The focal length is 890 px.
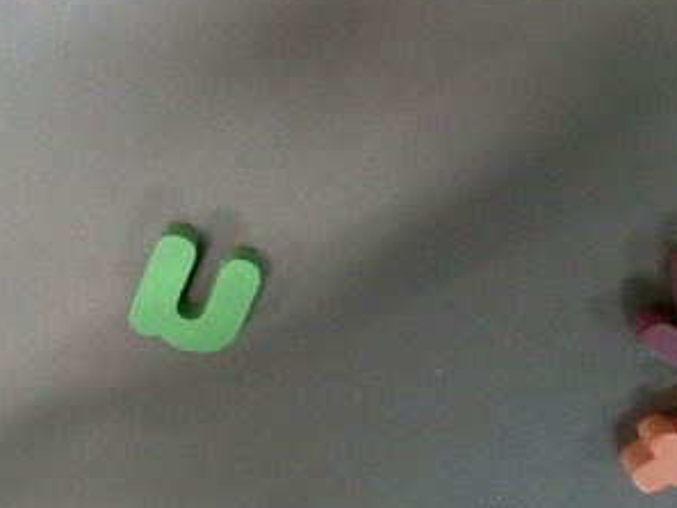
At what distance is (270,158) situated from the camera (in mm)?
182

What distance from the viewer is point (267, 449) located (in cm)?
20.9

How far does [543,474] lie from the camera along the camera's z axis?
21.9cm

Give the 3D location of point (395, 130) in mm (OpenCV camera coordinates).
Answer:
(12, -26, 183)

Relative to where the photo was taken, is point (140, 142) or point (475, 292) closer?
point (140, 142)

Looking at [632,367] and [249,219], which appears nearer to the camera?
[249,219]

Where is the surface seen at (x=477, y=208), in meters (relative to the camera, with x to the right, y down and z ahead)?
(0.029, -0.010, 0.191)

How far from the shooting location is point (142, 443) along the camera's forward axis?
0.671 ft

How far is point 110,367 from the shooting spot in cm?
19.7

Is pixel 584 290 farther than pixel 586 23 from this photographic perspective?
Yes

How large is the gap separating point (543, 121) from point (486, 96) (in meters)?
0.013

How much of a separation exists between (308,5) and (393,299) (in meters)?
0.067

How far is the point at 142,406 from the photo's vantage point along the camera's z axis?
20.1 cm

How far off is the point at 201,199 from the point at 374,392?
6.1 cm

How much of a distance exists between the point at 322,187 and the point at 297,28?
0.034m

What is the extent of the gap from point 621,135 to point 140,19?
102 millimetres

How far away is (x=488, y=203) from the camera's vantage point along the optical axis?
0.191 m

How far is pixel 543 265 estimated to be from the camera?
0.198m

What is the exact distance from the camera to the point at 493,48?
0.178 metres

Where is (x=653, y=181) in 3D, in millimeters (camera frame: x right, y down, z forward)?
(67, -16, 193)

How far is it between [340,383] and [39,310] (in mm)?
69
